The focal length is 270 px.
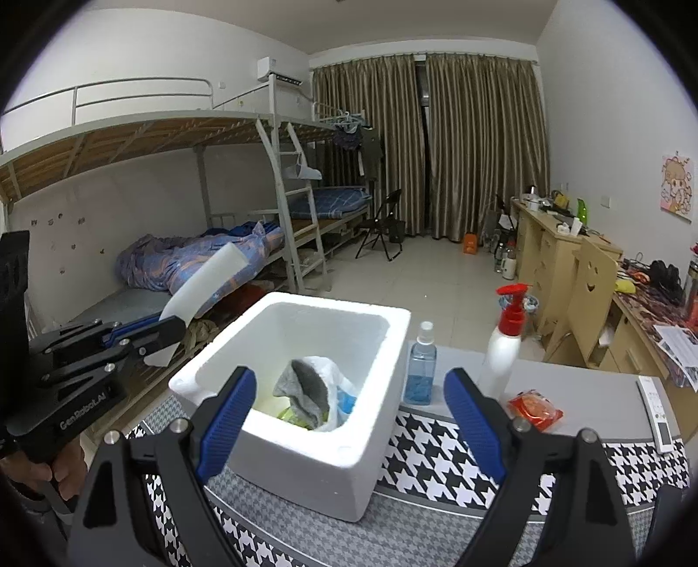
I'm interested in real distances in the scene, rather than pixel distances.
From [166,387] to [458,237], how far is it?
363.2 centimetres

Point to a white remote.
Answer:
[655, 412]

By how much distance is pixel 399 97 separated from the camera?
286.2 centimetres

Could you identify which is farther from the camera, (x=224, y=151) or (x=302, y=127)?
(x=224, y=151)

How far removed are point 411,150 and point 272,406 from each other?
12.192 ft

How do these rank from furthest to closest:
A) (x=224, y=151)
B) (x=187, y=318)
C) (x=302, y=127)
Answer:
(x=224, y=151), (x=302, y=127), (x=187, y=318)

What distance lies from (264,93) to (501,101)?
3.036 meters

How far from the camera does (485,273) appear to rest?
2.525 metres

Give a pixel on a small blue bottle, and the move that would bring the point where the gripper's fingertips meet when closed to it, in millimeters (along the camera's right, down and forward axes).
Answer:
(422, 371), offset (92, 59, 197)

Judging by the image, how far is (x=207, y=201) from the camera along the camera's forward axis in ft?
7.403

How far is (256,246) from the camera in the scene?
1.526 metres

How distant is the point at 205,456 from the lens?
0.208 feet

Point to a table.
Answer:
[589, 392]

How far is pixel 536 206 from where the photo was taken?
1961 mm

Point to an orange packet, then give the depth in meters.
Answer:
[536, 408], 0.280 meters

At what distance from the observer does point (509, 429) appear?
70mm

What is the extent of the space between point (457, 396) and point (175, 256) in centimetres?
167.9

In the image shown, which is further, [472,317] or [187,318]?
[472,317]

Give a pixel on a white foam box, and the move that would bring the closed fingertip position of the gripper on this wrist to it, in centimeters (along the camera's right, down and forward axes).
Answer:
[305, 462], offset (-2.8, 6.6, 1.1)

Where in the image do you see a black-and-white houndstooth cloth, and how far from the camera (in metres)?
[436,444], 0.288 metres

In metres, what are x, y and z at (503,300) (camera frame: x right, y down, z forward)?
(0.983, 0.024, 1.506)

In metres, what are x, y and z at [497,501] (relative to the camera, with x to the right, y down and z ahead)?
(0.038, 0.053, 0.046)

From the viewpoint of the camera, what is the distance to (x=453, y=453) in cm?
27.3
